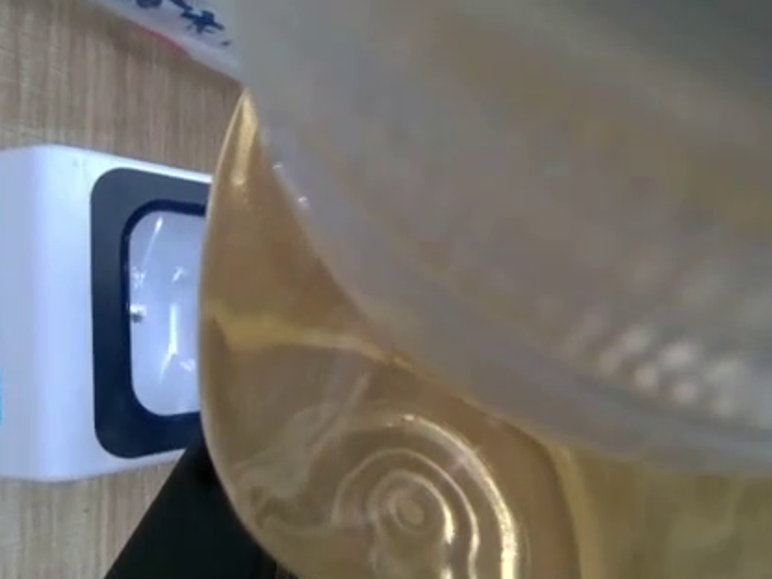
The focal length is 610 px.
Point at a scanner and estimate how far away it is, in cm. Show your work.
Location: (12, 316)
Opposite edges: (72, 147), (72, 479)
Size in the image = 479 − 147 = 332 px
Physical size ≈ 9.1 cm
Depth = focal length × physical size / size in the image = 610 × 9.1 / 332 = 16.7 cm
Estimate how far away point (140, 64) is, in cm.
24.6
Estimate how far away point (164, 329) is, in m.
0.188
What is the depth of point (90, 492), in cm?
22.7
